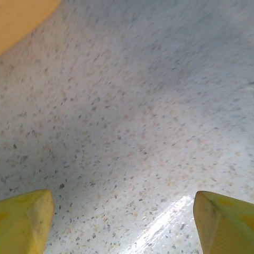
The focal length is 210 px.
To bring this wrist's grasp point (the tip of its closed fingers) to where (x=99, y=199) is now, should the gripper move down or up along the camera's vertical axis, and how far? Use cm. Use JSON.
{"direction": "down", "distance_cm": 2.5}

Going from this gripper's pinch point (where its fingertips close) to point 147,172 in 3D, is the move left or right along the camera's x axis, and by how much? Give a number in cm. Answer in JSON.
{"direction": "right", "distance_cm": 2.0}

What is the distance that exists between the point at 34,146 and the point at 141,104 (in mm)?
101

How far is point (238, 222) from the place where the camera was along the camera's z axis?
0.066 m

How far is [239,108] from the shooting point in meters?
0.232

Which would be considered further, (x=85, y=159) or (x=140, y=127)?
(x=140, y=127)

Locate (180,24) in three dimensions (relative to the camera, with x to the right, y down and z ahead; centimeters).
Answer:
(6.2, -11.8, 23.7)

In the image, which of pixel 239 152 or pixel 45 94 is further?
pixel 239 152

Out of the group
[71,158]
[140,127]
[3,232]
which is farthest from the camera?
[140,127]

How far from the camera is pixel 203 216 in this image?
0.085m

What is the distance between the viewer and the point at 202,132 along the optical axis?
0.211 meters

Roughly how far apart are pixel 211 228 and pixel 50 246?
0.124 meters

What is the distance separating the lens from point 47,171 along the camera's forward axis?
16.1 cm

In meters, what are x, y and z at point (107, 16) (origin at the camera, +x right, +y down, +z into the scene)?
(-0.021, -0.115, 0.211)

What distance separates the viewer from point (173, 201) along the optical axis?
0.606ft

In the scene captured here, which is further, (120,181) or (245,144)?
(245,144)

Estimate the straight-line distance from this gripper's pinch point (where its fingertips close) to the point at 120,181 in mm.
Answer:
83

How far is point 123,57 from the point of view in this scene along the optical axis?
0.205 metres

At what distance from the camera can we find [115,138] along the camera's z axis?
18.3 centimetres

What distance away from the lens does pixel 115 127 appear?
0.608ft

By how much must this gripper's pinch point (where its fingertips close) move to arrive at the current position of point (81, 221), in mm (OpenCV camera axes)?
(-34, 40, 66)

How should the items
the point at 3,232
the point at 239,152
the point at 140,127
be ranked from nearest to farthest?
the point at 3,232 < the point at 140,127 < the point at 239,152

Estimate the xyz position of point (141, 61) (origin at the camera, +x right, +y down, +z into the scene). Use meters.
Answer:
(0.015, -0.066, 0.210)

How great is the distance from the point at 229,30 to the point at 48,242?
29.6 centimetres

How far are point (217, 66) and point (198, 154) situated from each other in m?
0.108

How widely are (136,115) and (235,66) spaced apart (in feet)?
0.470

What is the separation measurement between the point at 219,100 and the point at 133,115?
10.2 cm
